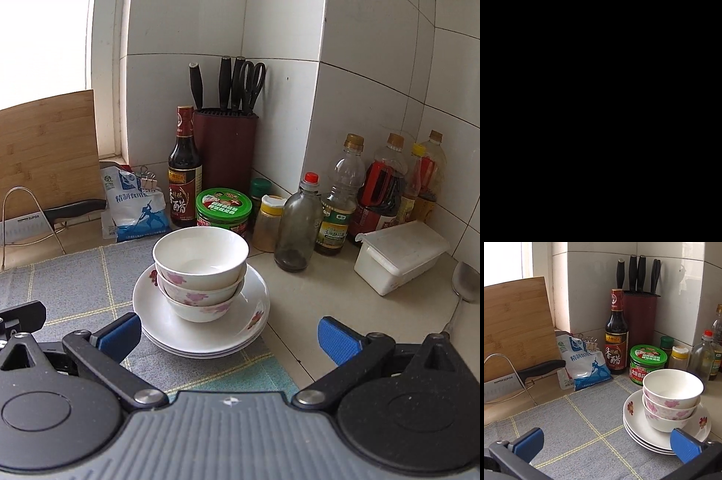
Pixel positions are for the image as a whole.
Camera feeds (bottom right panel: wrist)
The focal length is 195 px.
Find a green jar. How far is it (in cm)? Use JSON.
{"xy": [648, 365], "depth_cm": 48.7}
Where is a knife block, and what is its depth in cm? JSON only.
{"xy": [639, 317], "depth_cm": 53.5}
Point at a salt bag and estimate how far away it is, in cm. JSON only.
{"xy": [584, 367], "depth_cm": 50.5}
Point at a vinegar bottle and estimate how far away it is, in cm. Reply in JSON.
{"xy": [616, 336], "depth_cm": 50.7}
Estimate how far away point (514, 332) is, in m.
0.407
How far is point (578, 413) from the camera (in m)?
0.434
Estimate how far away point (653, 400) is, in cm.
31.6
